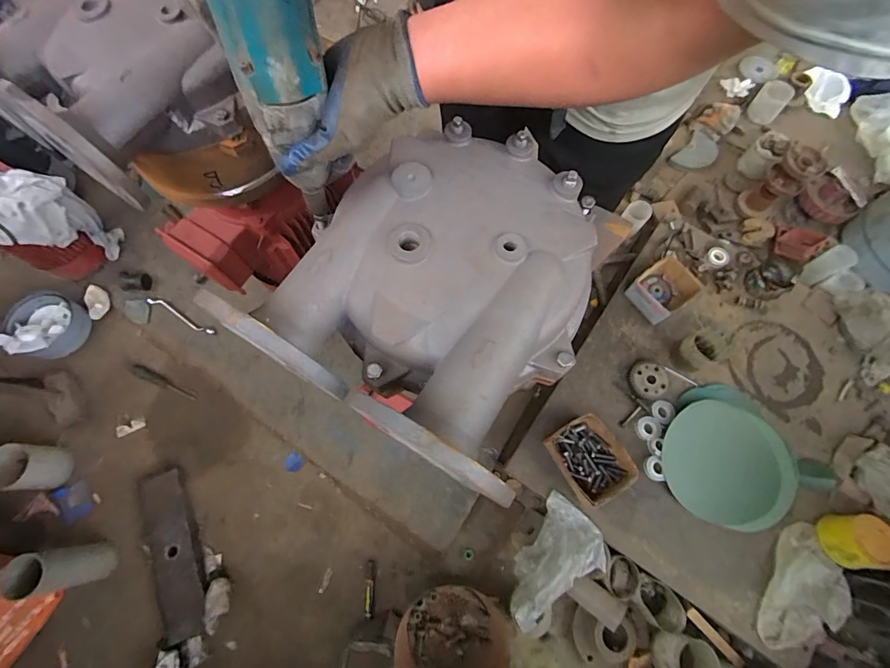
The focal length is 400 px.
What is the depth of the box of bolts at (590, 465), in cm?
97.5
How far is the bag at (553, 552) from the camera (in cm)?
97.5
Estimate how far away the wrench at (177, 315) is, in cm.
124.2
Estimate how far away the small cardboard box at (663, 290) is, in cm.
113.7
